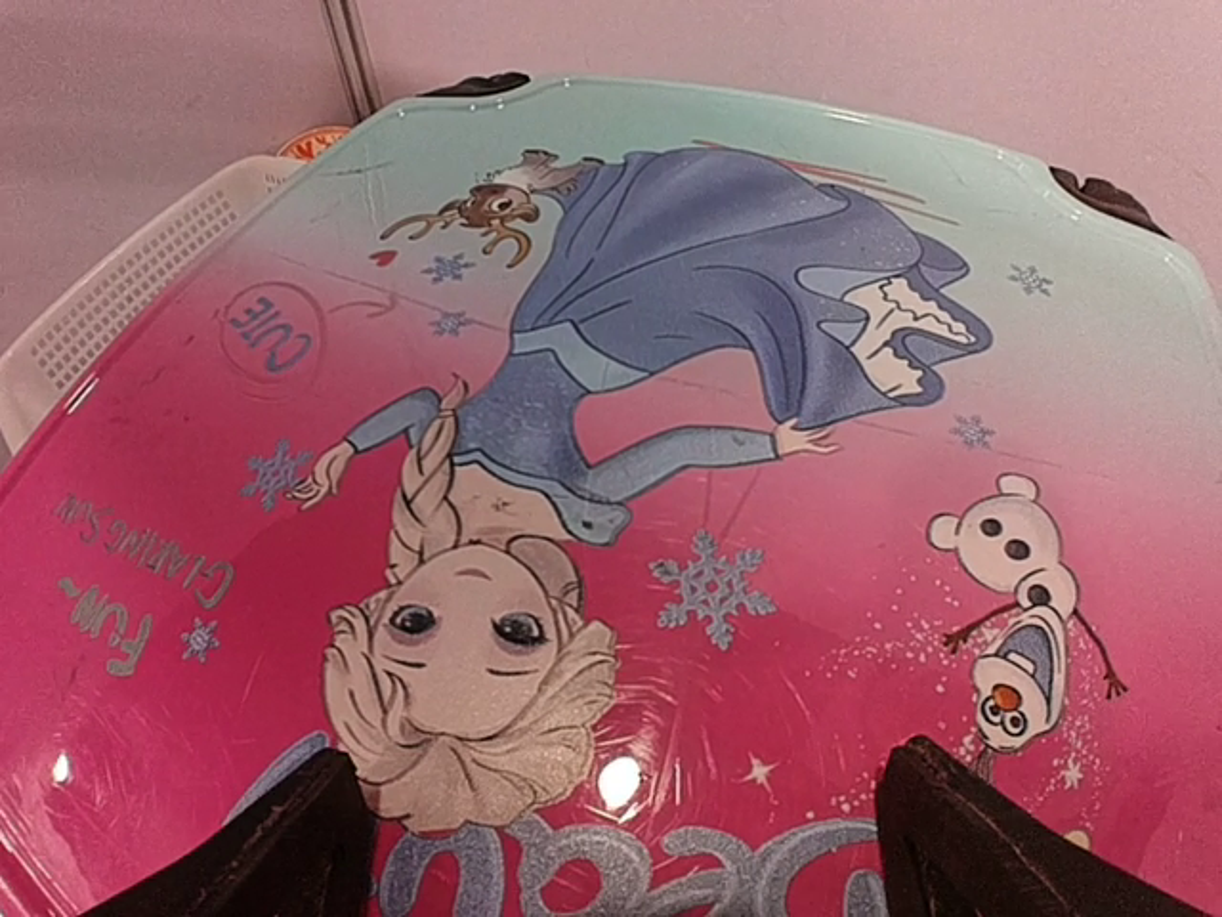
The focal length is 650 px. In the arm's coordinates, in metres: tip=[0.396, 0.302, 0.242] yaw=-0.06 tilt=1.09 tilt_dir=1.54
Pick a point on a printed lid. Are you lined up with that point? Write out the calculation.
Printed lid: pixel (726, 383)
Spot straight below the gripper: (625, 793)
Gap right in the image ≈ 0.026 m
Gap up in the image ≈ 0.090 m
Image right, in the arm's axes = (cos(yaw), sin(yaw)) = (cos(-0.06), sin(-0.06)) = (0.998, -0.060)
Image up, in the arm's axes = (-sin(yaw), cos(yaw)) = (0.060, 0.998)
Move = gap right × image right + gap up × image up = 0.026 × (0.998, -0.060) + 0.090 × (0.060, 0.998) = (0.031, 0.088) m
New position = tip + move = (0.396, 0.302) + (0.031, 0.088) = (0.427, 0.390) m
Length of the move = √(0.031² + 0.088²) = 0.093 m
Lined up (within 0.02 m)? 0.093 ≥ 0.02, so no
